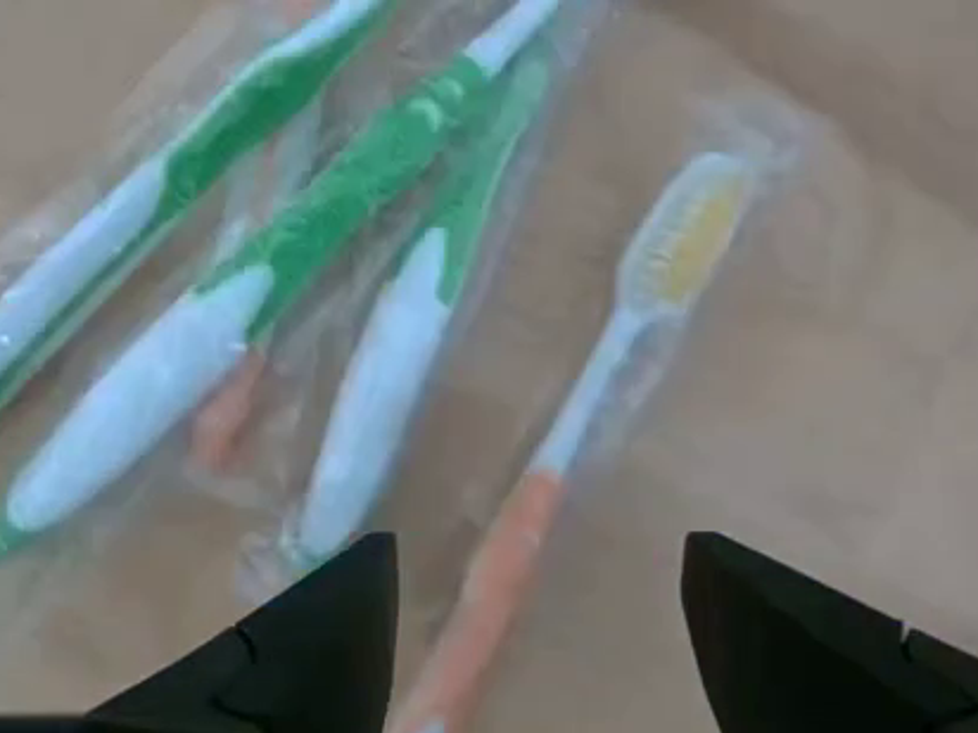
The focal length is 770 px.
Q1. Which way should I jog the tool to line it up with the green toothbrush located at (100, 250), left or right?
A1. For alignment with the green toothbrush located at (100, 250), the direction of travel is left.

Q2. What is the two-direction offset between the gripper axis and the white-and-orange toothbrush located at (682, 240)?
A2. In its own frame, the gripper should go toward the white-and-orange toothbrush located at (682, 240) by 31 mm to the right and 38 mm up.

Q3. how far forward along the gripper's pointing direction is the white-and-orange toothbrush located at (682, 240) relative to the finger tips
A3. The white-and-orange toothbrush located at (682, 240) lies ahead of the gripper tips, along the gripper axis, by 55 mm.

Q4. how far do the fingers have to go forward to get to the green toothbrush located at (100, 250)
A4. Depth-wise, along the approach, the green toothbrush located at (100, 250) lies in front of the fingers by 45 mm.

Q5. wrist view, how much up or down to line the jaws with the green toothbrush located at (100, 250)?
A5. Aligning the fingers with the green toothbrush located at (100, 250), as seen in the wrist camera, takes a vertical move of 38 mm up.

